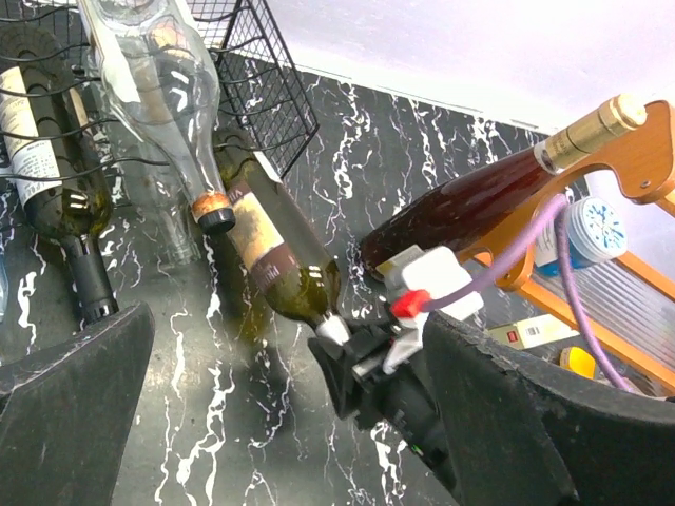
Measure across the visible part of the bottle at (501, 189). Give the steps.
Physical size: about 31.6 cm
Edge pixels: (364, 264), (645, 111)
Apparent size = sqrt((645 - 364)^2 + (264 - 111)^2) = 320 px
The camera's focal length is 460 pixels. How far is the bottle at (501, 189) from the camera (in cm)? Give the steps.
Depth = focal length * physical size / apparent size = 460 * 31.6 / 320 = 45.4 cm
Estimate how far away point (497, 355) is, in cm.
9.8
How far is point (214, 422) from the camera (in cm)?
44.7
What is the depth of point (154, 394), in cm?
43.4
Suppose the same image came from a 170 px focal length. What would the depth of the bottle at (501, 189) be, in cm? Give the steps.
Depth = focal length * physical size / apparent size = 170 * 31.6 / 320 = 16.8 cm
